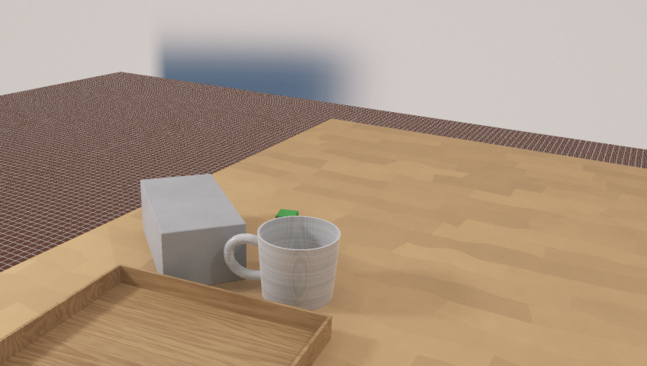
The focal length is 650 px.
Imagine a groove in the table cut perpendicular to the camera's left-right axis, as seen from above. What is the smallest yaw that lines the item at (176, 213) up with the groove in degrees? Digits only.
23
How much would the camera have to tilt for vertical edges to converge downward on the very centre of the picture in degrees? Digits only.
70
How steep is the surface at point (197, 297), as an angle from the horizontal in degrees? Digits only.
90
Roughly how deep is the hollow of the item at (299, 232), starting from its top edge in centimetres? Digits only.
5.8
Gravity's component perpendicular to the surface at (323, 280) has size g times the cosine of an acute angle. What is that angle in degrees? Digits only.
85
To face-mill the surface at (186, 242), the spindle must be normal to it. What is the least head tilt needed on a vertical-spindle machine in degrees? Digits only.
90
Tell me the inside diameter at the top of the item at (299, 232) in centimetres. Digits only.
7.7
